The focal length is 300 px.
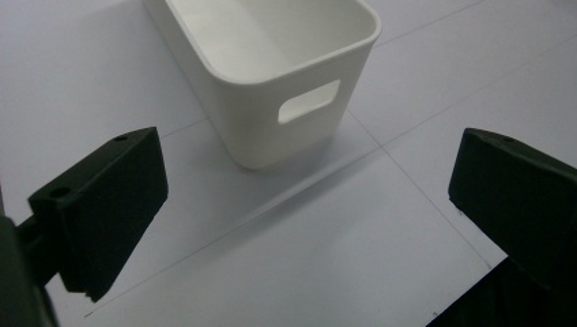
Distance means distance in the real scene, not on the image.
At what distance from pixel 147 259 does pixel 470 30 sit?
1.196ft

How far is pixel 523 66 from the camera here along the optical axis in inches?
11.22

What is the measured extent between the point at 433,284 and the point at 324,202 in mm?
83

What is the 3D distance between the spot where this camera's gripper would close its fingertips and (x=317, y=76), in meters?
0.06

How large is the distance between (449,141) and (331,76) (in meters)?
0.14

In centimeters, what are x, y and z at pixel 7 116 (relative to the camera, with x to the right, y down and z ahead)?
(-21.6, -3.6, 22.6)

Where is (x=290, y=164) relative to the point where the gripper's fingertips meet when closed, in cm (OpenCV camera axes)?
(-0.3, 0.5, 11.0)

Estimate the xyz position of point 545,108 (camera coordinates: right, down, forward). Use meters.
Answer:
(0.226, -0.049, 0.259)

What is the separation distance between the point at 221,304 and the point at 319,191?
0.09m

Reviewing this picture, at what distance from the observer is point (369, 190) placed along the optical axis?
8.27 inches

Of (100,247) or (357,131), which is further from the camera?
(357,131)

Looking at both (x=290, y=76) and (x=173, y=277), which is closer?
(x=290, y=76)

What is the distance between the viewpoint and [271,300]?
0.17 metres

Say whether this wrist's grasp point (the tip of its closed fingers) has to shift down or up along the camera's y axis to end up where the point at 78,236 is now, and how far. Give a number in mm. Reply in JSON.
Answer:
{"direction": "down", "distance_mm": 19}

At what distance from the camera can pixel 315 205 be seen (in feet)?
0.66

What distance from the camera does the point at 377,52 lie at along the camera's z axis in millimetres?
284

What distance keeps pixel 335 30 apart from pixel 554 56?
10.16 inches

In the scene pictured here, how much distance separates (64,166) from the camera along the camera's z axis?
0.21m

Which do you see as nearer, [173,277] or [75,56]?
[173,277]

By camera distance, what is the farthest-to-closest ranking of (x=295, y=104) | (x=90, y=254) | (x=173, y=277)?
1. (x=295, y=104)
2. (x=173, y=277)
3. (x=90, y=254)

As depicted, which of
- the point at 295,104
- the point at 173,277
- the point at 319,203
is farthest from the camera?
the point at 295,104

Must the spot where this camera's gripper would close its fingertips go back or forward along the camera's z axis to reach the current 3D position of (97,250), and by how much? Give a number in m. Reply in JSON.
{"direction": "back", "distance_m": 0.046}

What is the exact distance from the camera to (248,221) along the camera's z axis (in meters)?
0.19

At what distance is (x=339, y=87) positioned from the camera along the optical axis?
17.0cm

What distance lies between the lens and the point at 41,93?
0.24 metres

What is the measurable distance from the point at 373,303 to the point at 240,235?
90 mm

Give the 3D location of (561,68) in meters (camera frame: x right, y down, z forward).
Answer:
(0.265, -0.092, 0.285)
